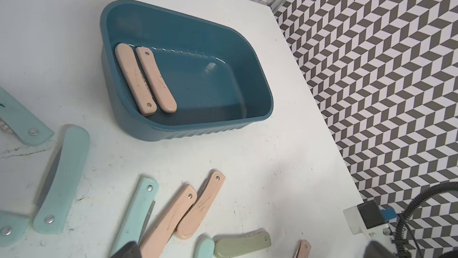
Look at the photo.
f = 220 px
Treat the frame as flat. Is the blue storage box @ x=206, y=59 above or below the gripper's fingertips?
The blue storage box @ x=206, y=59 appears above the gripper's fingertips in the frame.
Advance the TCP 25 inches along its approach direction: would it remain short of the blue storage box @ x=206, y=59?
no
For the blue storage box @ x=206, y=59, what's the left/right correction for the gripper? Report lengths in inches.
2.6 inches left, more or less.
